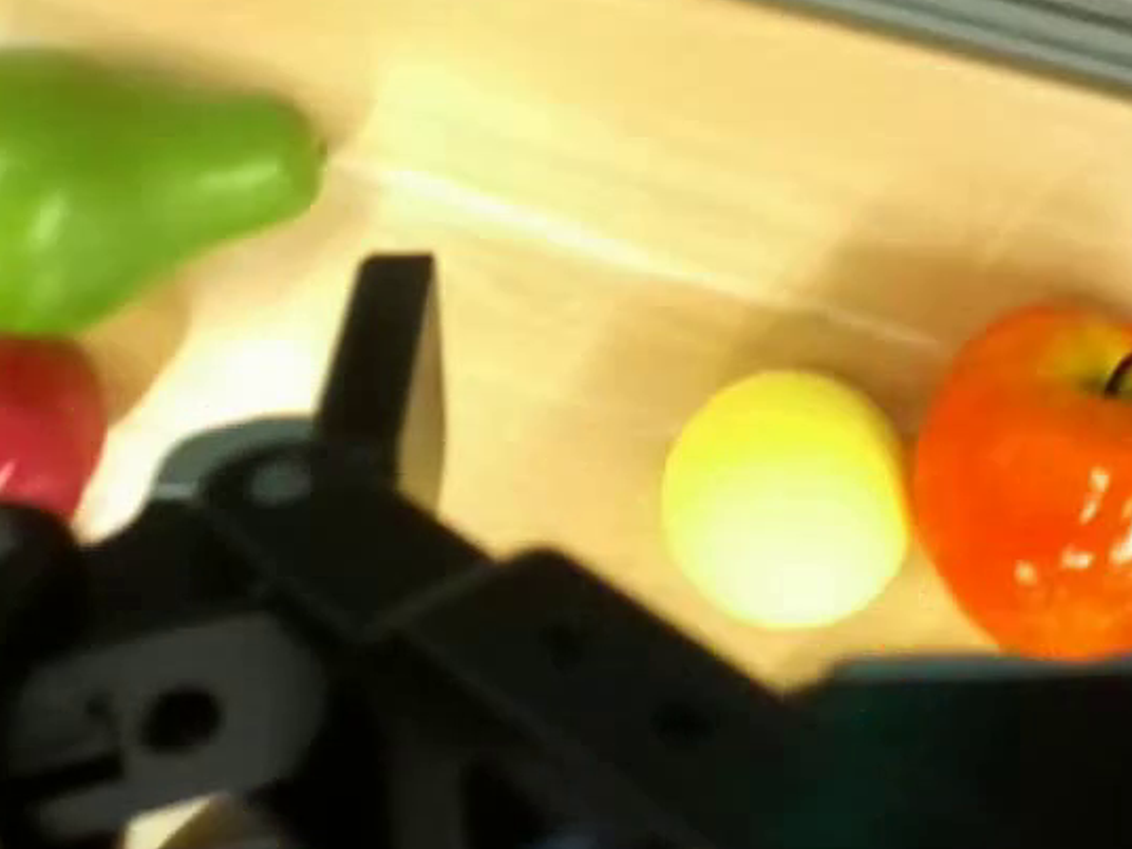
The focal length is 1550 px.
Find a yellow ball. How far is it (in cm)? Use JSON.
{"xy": [786, 497], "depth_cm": 35.4}
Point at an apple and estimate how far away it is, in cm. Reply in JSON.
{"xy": [1084, 488], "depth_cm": 30.9}
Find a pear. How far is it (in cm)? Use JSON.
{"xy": [47, 189], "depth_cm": 31.6}
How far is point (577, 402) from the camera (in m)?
0.39
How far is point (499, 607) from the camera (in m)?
0.09
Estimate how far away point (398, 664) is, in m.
0.09
